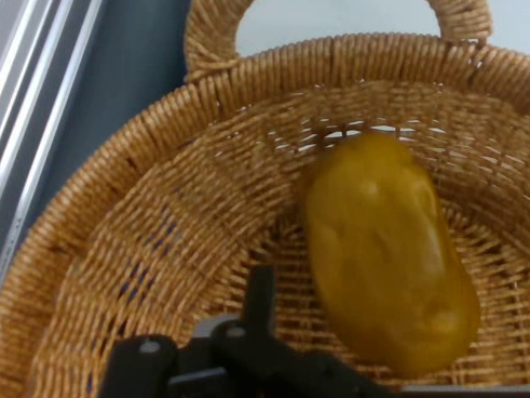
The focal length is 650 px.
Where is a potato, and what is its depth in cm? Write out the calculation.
Location: (389, 254)
Endpoints: (335, 146), (429, 372)
Size in pixels = sqrt((429 - 335)^2 + (372 - 146)^2) = 245 px
Real size ≈ 8.6 cm
Distance from the camera = focal length * real size / size in pixels = 650 * 8.6 / 245 = 22.8 cm
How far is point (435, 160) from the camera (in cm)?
27.0
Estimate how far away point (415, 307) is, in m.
0.218
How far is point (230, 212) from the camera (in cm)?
27.5
